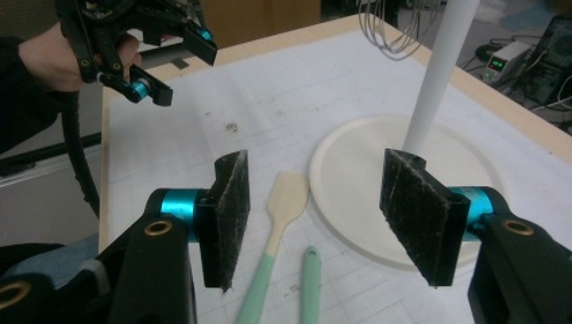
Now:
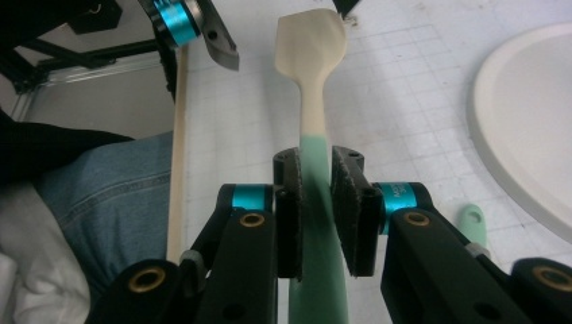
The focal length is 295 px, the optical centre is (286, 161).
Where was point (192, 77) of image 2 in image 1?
[112, 187]
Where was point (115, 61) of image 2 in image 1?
[34, 165]
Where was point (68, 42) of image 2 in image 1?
out of view
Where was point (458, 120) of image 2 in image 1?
[303, 190]
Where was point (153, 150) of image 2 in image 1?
[81, 252]
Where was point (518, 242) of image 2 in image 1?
[340, 264]
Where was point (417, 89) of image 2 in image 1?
[278, 173]
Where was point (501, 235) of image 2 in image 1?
[330, 262]
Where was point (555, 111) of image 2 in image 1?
[356, 176]
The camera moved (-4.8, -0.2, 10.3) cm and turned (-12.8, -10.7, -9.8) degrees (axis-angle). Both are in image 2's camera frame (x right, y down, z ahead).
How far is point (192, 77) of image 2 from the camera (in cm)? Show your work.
In image 1: (112, 187)
Lens distortion: small
Without the rotation = (112, 187) rotated by (12.8, 10.7, 9.8) degrees = (181, 98)
Disparity in y = 98 - 77 = 21 px
Pixels from centre = 98 - 161 = -63 px
Depth = (focal length * move down - pixels from centre * move ahead) / disparity = (295 * (-0.2) - (-63) * 10.3) / 21 = (-59 - (-648.9)) / 21 = 589.9 / 21 = 28.1 cm
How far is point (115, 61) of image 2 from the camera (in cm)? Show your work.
In image 1: (34, 165)
Lens distortion: small
Without the rotation = (34, 165) rotated by (12.8, 10.7, 9.8) degrees = (118, 67)
Disparity in y = 67 - 61 = 6 px, too small to triangulate
Depth by eye ~ 136.0 cm
